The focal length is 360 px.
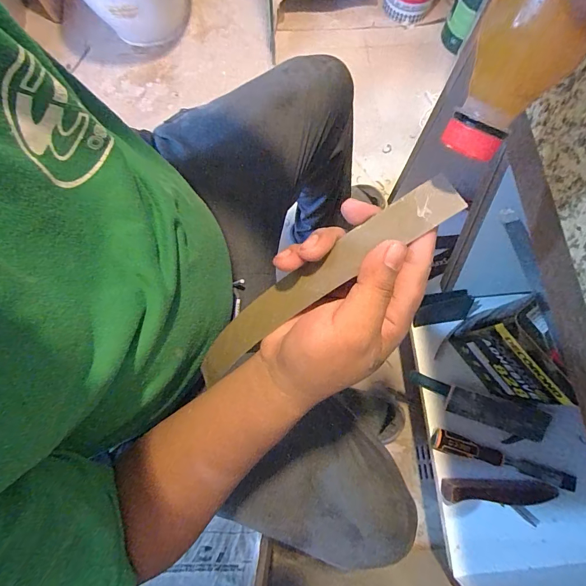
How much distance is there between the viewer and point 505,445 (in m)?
0.703

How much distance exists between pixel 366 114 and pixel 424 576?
1209 millimetres

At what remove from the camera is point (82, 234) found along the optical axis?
257mm

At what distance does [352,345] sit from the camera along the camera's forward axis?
0.206 meters

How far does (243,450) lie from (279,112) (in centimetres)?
43.2

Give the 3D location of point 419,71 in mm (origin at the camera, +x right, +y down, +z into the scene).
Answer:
(417, -731, 1185)

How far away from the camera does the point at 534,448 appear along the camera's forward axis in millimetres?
706

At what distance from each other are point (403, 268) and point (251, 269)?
0.261 metres

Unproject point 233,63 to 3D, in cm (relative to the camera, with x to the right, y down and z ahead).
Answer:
(-19.0, -73.1, 114.2)

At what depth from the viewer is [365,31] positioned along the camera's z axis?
4.008 feet

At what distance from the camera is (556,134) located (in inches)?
11.73

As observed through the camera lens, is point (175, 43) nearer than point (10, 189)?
No

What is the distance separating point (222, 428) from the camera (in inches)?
10.31

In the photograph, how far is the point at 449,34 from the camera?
118.7 centimetres

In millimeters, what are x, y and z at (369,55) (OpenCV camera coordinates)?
(257, -799, 1208)

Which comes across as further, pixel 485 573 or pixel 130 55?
pixel 130 55

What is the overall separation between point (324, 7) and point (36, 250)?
139.1cm

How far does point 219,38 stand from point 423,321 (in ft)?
3.667

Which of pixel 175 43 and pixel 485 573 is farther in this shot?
pixel 175 43

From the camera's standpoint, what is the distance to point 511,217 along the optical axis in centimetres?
56.8

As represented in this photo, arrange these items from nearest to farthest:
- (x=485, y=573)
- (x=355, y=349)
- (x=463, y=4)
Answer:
1. (x=355, y=349)
2. (x=485, y=573)
3. (x=463, y=4)

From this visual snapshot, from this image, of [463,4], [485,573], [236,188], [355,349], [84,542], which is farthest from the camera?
[463,4]

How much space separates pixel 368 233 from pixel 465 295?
590mm
